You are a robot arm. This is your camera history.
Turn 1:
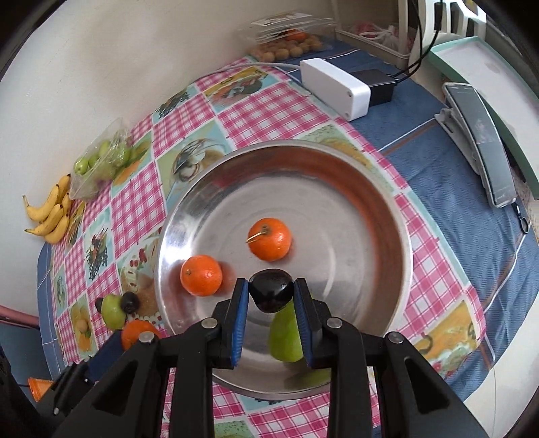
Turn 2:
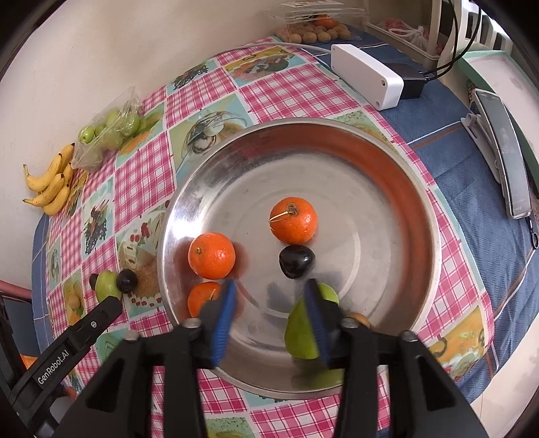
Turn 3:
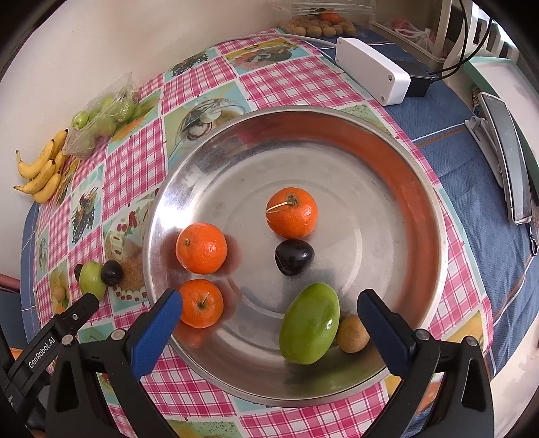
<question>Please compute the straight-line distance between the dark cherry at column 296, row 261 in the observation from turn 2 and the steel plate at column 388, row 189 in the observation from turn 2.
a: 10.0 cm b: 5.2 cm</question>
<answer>a</answer>
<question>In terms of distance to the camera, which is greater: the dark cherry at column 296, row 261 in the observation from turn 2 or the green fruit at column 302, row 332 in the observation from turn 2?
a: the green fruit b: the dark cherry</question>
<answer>b</answer>
